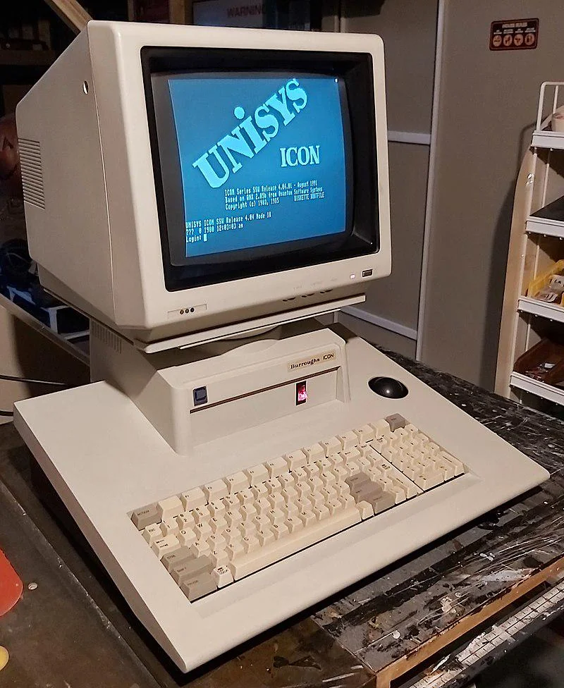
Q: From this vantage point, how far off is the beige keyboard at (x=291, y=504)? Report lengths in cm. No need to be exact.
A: Roughly 108 cm.
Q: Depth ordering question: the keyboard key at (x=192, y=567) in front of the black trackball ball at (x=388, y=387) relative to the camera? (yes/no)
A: yes
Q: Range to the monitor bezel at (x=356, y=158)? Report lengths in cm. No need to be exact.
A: The depth is 121 cm.
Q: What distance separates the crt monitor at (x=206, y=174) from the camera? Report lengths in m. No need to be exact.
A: 1.08 m.
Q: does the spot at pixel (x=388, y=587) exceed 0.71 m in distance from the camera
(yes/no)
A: yes
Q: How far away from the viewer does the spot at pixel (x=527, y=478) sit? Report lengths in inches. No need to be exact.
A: 47 in, roughly.
